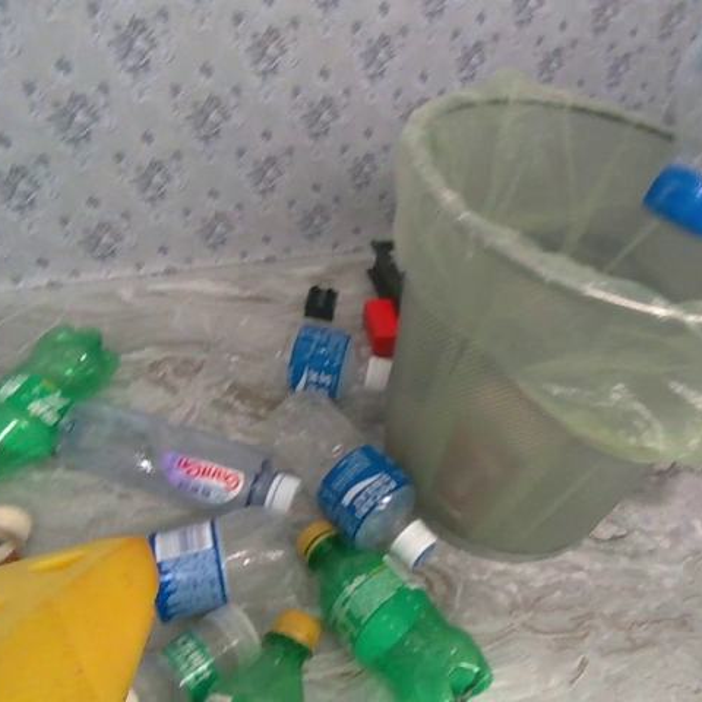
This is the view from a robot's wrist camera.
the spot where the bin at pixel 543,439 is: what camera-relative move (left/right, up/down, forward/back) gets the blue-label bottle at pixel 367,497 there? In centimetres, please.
right by 11.2, up by 5.3, back by 7.1
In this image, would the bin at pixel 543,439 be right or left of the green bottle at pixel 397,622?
right
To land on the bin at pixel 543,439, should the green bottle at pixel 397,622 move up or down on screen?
up
